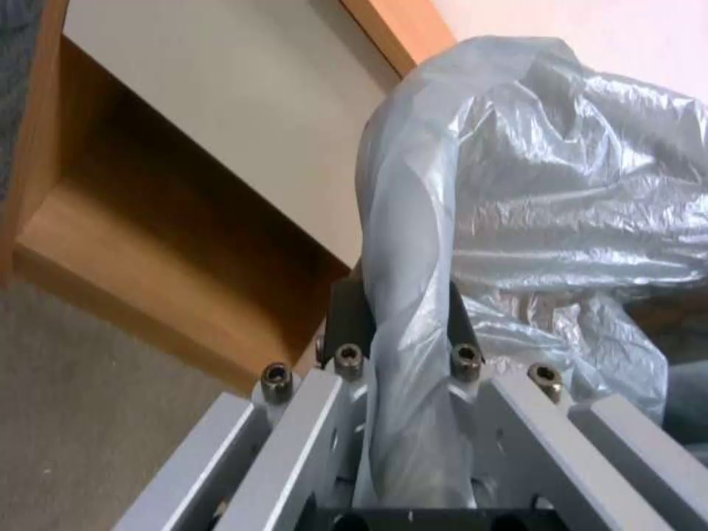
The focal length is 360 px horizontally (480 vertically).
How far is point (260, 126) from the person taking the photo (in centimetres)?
28.7

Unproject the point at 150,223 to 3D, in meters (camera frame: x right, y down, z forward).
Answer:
(-0.275, -0.045, 0.483)

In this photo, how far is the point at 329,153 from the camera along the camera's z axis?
0.984 feet

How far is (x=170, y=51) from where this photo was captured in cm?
25.5

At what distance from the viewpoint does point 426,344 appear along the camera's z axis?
100 millimetres

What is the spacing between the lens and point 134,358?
0.460 meters

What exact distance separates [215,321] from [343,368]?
440 mm

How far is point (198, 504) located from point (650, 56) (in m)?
0.818

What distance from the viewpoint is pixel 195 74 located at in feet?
0.867

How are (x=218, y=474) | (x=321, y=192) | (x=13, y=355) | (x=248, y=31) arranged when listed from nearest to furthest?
(x=218, y=474), (x=248, y=31), (x=321, y=192), (x=13, y=355)

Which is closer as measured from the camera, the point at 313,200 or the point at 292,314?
the point at 313,200

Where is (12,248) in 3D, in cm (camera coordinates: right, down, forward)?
(-35.8, -1.6, 37.2)

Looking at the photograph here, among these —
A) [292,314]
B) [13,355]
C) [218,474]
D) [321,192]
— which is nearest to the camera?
[218,474]

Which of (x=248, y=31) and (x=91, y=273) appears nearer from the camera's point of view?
(x=248, y=31)

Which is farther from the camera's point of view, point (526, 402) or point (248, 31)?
point (248, 31)

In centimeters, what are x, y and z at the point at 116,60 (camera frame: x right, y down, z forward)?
(-17.4, -11.4, 26.0)

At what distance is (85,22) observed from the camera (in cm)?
24.4

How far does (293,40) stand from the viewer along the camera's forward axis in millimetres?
248

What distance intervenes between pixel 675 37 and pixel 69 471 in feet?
3.179

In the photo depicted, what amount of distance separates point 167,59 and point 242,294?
32.2 centimetres

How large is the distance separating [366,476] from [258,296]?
1.613 feet

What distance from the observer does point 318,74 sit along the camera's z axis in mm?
262

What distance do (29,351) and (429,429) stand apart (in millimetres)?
482
